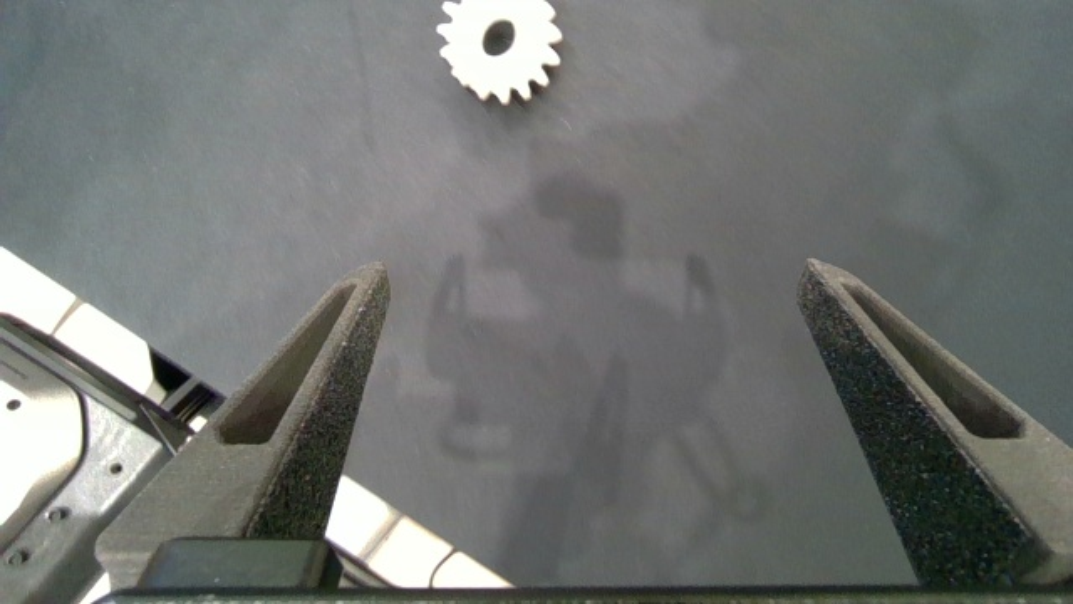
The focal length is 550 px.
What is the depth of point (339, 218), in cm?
23.5
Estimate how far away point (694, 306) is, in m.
0.236
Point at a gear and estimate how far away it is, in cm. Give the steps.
Position in the image: (500, 34)
Opposite edges: (440, 52), (555, 52)
Span in pixels = 555 − 440 = 115 px
Physical span ≈ 4.6 cm
Distance from the camera = focal length × physical span / span in pixels = 550 × 4.6 / 115 = 22.0 cm
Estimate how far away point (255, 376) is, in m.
0.089
